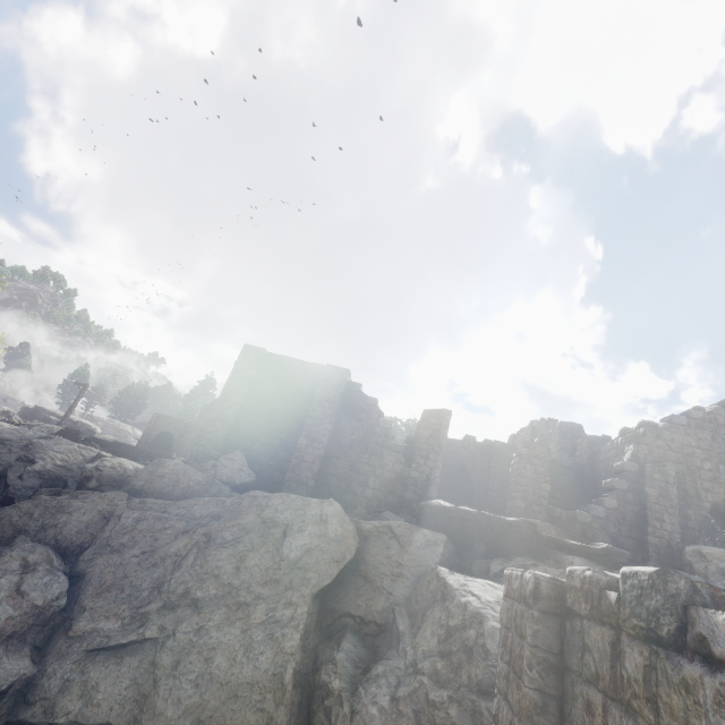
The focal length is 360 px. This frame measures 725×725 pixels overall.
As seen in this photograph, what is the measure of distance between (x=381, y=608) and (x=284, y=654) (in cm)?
259

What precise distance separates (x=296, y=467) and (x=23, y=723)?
10123mm

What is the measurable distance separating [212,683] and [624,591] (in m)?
9.30

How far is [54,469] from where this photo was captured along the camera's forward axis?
52.8 feet

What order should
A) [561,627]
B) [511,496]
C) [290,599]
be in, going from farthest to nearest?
1. [511,496]
2. [290,599]
3. [561,627]

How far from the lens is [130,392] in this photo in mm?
71562

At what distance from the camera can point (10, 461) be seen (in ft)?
53.2

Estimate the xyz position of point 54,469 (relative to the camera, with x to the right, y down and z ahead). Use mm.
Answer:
(-13655, 4753, 16094)

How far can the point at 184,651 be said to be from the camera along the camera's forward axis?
8.68 m

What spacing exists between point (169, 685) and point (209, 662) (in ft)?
2.92

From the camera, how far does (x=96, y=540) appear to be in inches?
459

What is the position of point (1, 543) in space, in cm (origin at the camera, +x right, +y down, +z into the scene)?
(-1205, 604, 1211)

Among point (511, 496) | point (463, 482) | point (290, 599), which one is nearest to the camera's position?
point (290, 599)

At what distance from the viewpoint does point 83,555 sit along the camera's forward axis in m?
11.1

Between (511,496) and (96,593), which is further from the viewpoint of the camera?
(511,496)

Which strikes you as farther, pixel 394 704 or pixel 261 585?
pixel 261 585

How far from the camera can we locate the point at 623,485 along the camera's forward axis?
16109 millimetres

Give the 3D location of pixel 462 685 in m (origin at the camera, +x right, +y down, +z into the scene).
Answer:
(1.76, 5.67, 6.35)

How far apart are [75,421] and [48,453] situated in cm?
2900

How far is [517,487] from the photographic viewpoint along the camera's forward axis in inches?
628

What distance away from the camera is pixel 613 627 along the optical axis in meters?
2.92

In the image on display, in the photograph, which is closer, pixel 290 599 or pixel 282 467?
pixel 290 599

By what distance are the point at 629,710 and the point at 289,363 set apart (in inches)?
700
